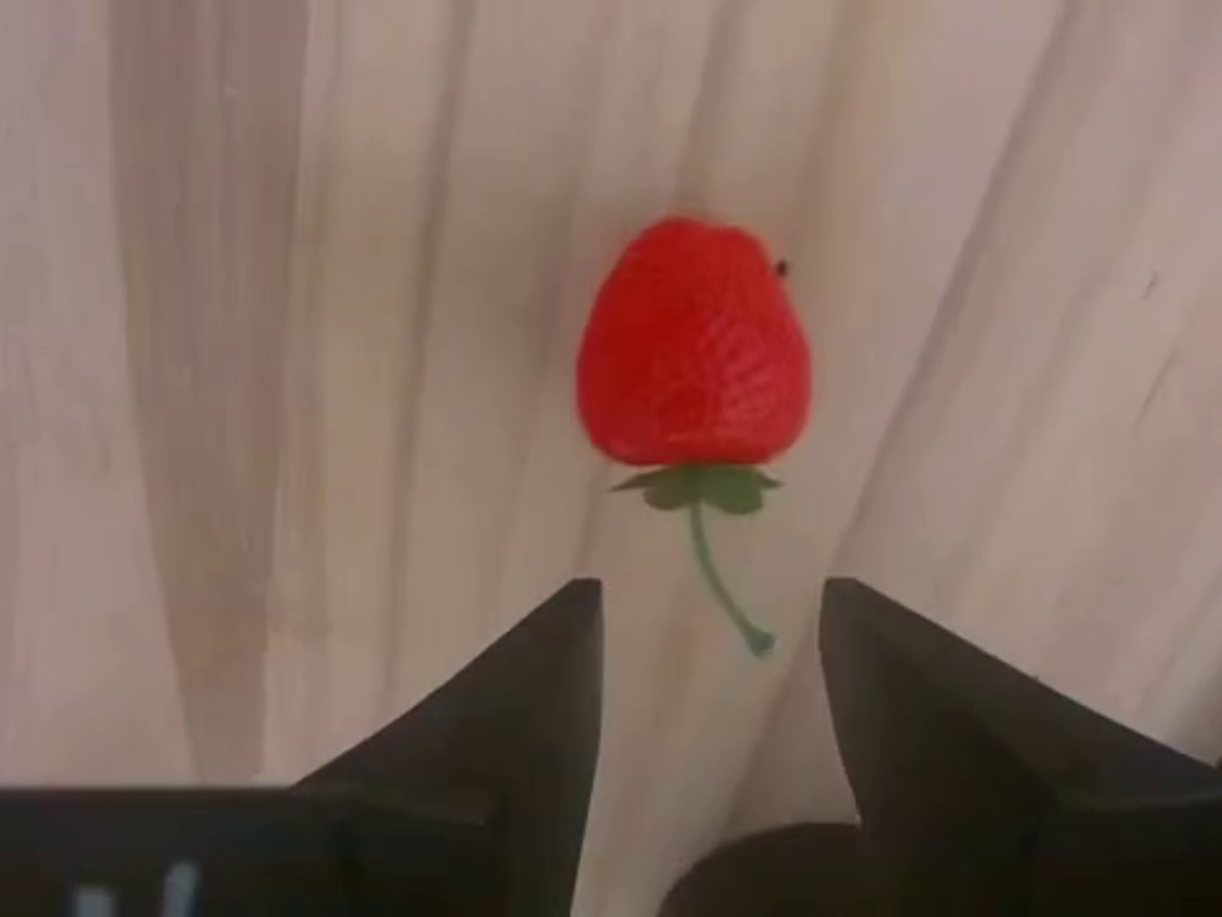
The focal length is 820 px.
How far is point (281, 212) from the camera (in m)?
0.14
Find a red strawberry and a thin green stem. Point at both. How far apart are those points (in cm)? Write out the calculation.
Red strawberry: at (693, 357), depth ≈ 12.3 cm
Thin green stem: at (757, 635), depth ≈ 19.6 cm
Gap across the image ≈ 6.0 cm
Depth gap = 19.6 - 12.3 = 7.3 cm
Total distance = √(gap across the image² + depth gap²) = √(6.0² + 7.3²) = 9.4 cm
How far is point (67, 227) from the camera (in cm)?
13.4
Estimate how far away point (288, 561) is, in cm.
17.0
